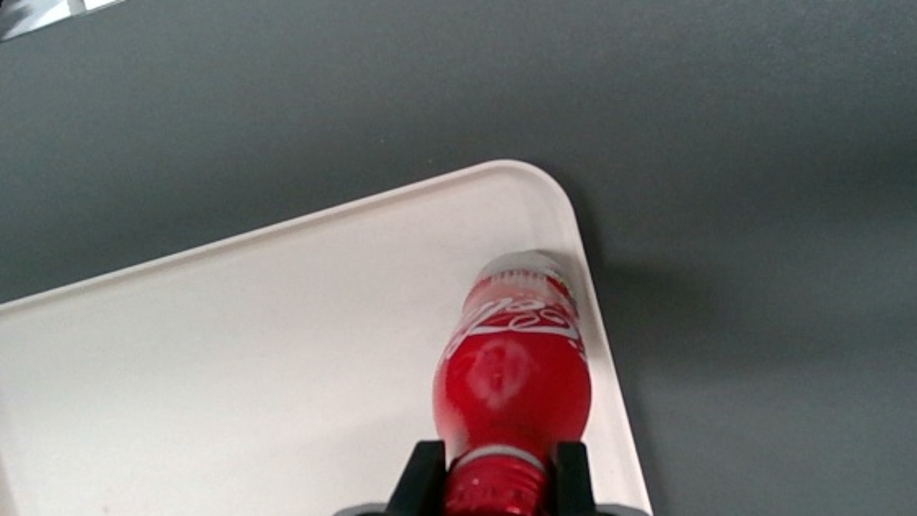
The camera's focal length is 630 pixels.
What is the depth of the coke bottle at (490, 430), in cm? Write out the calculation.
Real size ~ 4.1 cm
Edge pixels: (438, 430), (583, 430)
Apparent size = 583 - 438 = 145 px
Depth = focal length * real size / apparent size = 630 * 4.1 / 145 = 17.8 cm
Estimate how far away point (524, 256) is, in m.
0.29
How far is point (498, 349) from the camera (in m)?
0.18
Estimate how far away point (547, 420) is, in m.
0.17
